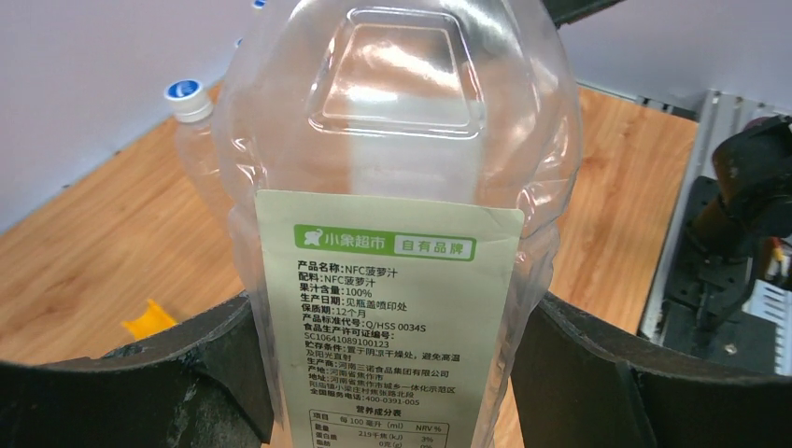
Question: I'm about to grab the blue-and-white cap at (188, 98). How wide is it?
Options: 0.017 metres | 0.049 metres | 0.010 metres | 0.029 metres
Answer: 0.029 metres

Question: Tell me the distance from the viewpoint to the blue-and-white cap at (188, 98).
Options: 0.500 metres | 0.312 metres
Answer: 0.312 metres

